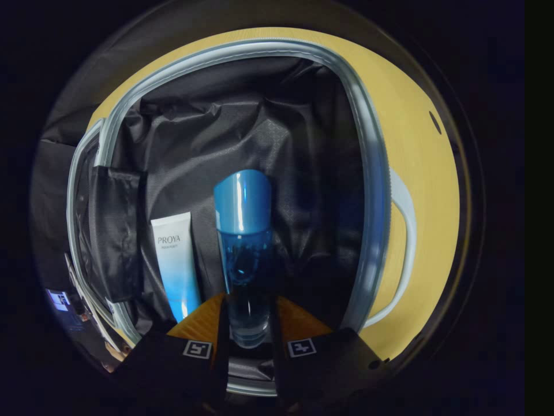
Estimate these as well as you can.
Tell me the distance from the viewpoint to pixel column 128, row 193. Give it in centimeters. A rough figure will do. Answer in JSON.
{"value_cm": 14}

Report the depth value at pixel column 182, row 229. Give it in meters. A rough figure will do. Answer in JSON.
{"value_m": 0.14}

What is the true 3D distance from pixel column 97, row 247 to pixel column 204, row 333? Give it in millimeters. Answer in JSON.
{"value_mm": 143}

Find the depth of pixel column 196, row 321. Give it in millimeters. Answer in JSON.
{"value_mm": 84}

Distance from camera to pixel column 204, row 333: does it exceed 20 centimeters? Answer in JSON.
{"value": false}

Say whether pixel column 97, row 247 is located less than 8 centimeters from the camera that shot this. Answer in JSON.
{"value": false}

